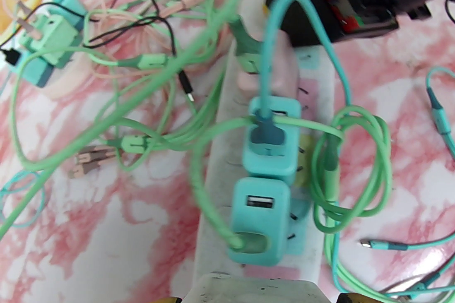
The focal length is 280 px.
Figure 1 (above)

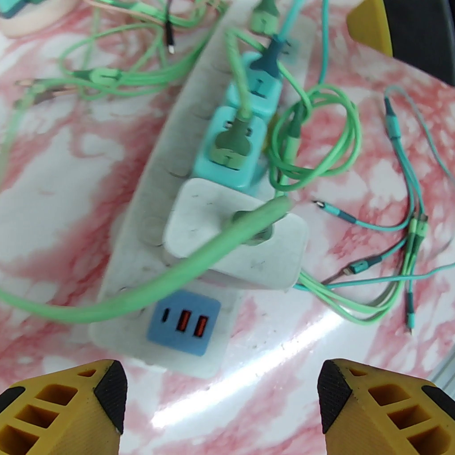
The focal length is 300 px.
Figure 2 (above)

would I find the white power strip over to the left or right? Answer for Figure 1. Right.
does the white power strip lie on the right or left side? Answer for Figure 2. Left.
